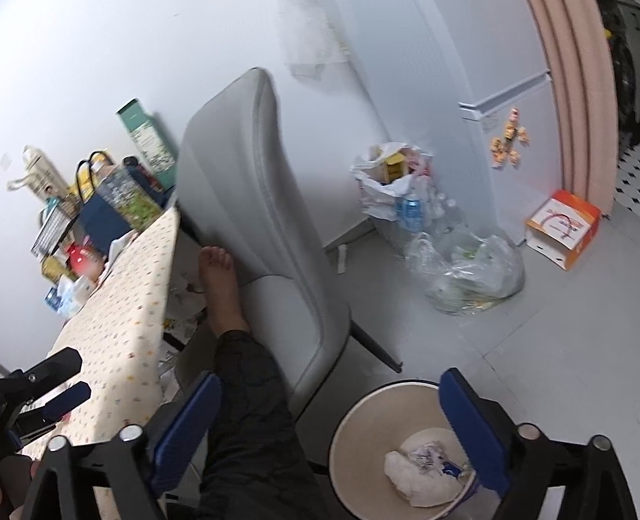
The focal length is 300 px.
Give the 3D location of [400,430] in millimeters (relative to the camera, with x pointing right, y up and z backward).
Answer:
(162, -342, -514)

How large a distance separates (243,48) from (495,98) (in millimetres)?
815

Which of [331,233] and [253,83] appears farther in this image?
[331,233]

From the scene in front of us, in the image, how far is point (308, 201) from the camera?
120.5 centimetres

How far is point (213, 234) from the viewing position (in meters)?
0.73

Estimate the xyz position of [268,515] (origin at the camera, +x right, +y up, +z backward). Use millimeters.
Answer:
(-58, -267, -223)

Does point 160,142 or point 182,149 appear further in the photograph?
point 160,142

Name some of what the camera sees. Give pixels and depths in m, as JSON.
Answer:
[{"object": "bin", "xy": [342, 435], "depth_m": 0.423}]

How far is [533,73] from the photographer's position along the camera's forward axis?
585 mm

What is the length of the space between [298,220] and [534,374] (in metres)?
0.75

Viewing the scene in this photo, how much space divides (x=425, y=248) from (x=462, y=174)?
10.95 inches

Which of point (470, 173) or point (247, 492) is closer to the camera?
point (247, 492)

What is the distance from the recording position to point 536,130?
683 millimetres

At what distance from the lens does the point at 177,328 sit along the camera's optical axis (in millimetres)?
1182

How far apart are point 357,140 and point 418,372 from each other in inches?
35.13

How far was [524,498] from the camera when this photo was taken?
1.67 inches

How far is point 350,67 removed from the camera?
3.124 feet

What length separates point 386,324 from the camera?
1009mm
